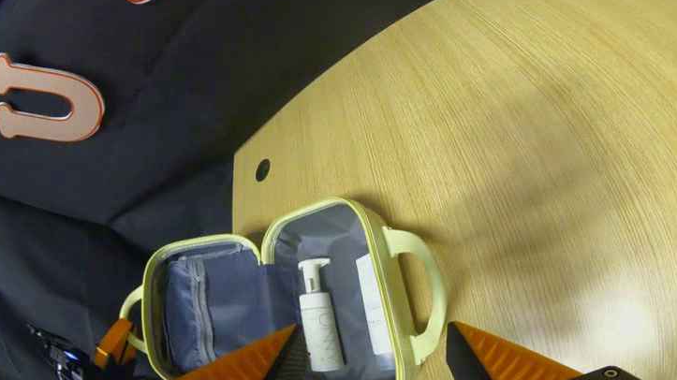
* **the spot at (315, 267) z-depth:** 0.423 metres.
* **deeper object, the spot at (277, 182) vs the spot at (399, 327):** The spot at (277, 182).
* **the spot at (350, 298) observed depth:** 0.380 metres.
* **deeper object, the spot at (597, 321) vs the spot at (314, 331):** The spot at (314, 331).
